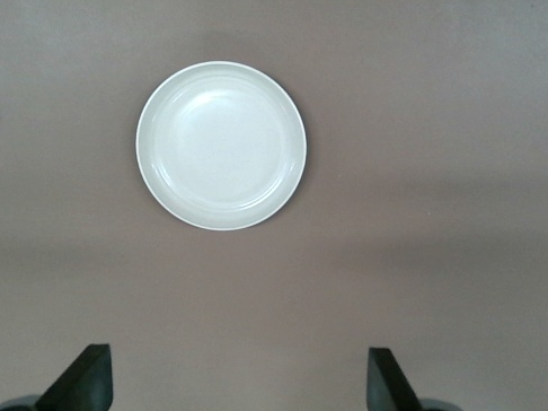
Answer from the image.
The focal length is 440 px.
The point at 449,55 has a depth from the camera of 20.0 in.
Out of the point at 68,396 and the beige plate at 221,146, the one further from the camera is the beige plate at 221,146.
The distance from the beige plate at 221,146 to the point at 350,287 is 9.8 in.
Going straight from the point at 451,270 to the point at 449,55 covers 10.7 in.
